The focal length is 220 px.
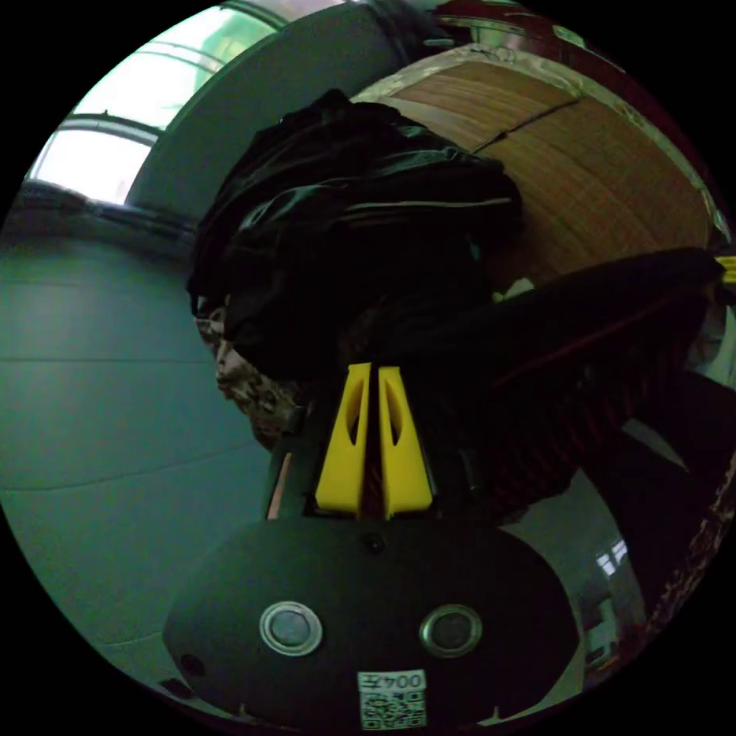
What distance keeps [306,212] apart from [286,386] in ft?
1.241

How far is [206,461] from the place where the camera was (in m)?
1.064

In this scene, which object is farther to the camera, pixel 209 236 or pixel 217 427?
pixel 217 427

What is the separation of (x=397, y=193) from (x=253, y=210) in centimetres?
34.0

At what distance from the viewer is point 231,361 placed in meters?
0.536

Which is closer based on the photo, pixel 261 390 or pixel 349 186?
pixel 349 186

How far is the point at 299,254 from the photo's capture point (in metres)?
0.369

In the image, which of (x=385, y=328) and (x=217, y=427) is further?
(x=217, y=427)

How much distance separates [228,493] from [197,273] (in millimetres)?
1203

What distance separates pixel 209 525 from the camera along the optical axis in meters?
0.811

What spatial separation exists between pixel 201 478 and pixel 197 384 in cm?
71.3

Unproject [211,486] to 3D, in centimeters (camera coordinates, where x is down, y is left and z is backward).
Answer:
(68.3, 91.0, -98.1)

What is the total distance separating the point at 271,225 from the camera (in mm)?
375

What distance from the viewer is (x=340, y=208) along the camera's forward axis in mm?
395

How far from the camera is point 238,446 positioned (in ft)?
4.303

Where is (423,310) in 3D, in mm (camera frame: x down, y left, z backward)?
(-116, -111, -430)

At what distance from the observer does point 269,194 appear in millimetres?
394

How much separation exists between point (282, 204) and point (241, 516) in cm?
146.3

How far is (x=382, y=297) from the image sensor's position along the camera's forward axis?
44.1 cm

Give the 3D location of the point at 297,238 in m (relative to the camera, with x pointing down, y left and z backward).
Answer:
(-0.244, 0.132, -0.364)

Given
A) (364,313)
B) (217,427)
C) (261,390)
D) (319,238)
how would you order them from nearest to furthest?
1. (319,238)
2. (364,313)
3. (261,390)
4. (217,427)

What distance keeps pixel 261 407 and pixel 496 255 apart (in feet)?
2.736

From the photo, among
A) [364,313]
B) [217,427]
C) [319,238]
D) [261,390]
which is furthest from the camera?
[217,427]
